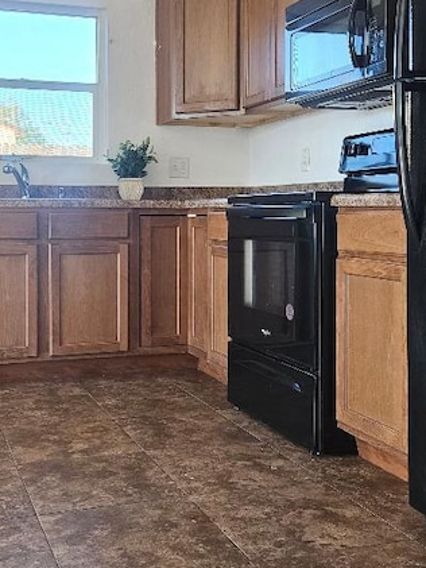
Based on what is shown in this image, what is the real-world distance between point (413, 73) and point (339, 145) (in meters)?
1.86

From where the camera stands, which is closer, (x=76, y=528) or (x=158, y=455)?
(x=76, y=528)

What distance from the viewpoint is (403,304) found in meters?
2.30

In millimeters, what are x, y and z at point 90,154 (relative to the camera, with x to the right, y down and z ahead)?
(-745, -792, 4594)

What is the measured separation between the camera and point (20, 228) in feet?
12.5

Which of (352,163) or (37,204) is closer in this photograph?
(352,163)

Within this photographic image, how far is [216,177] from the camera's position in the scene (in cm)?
479

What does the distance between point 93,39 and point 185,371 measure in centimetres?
209

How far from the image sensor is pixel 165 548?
6.34 feet

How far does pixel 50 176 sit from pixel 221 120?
3.50 ft

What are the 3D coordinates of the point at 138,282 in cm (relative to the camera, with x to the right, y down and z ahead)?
(-41, -1, 411)

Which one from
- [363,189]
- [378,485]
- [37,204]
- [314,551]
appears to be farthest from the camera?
[37,204]

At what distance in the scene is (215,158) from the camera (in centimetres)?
477

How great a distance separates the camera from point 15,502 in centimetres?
222

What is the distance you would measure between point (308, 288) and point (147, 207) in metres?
1.60

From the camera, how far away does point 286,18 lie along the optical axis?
3.47 meters

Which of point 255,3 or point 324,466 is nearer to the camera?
point 324,466

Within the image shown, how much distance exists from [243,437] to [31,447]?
784 mm

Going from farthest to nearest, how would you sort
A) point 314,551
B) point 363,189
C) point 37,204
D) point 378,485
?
point 37,204
point 363,189
point 378,485
point 314,551

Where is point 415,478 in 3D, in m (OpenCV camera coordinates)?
(0.51, 0.49, 2.04)

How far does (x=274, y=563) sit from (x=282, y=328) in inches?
46.4

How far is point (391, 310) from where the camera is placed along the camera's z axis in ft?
7.77

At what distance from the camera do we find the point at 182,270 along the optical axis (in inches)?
164
